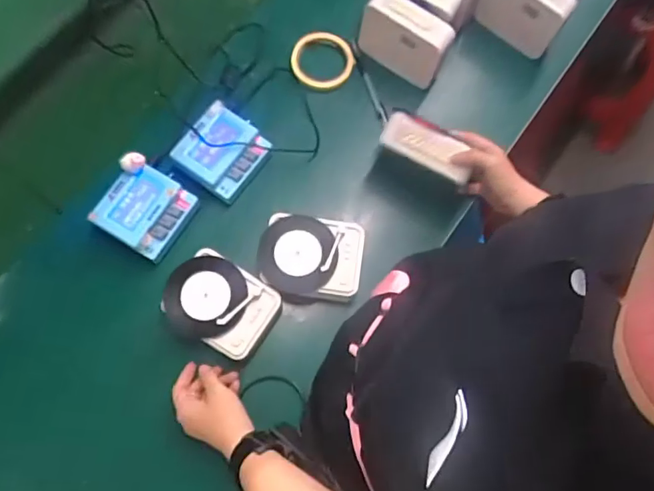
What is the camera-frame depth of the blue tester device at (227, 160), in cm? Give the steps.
Opposite edges: (248, 120), (198, 183)
Actual size parallel to the image plane ~ 11.0 cm
Size in the image = sqrt((248 - 198)**2 + (183 - 120)**2) = 80 px
Focal length ~ 510 px
Distance = focal length * actual size / size in the image = 510 * 11.0 / 80 = 70.1 cm
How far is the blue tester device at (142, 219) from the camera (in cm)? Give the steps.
Opposite edges: (111, 186), (180, 234)
Actual size parallel to the image plane ~ 11.0 cm
Size in the image = sqrt((180 - 111)**2 + (234 - 186)**2) = 84 px
Distance = focal length * actual size / size in the image = 510 * 11.0 / 84 = 66.8 cm
